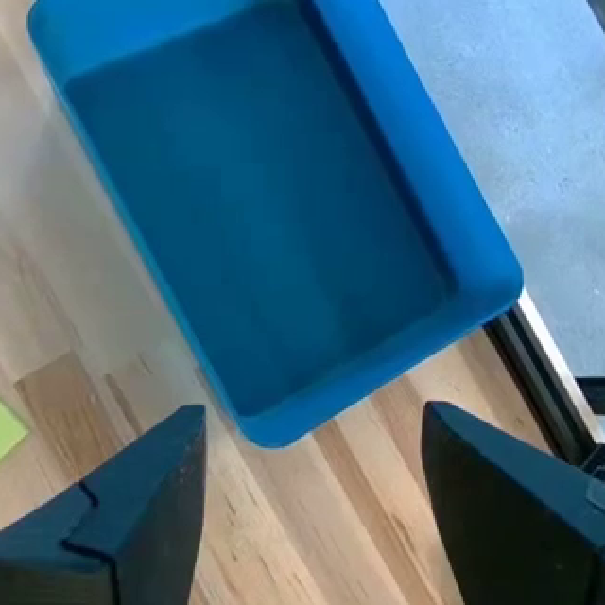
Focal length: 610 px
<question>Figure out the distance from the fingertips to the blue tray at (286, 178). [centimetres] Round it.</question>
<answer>About 31 centimetres from the blue tray at (286, 178).</answer>
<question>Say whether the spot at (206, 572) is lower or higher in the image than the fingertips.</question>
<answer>The spot at (206, 572) is lower in the image.</answer>
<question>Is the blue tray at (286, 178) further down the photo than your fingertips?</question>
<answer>No.</answer>
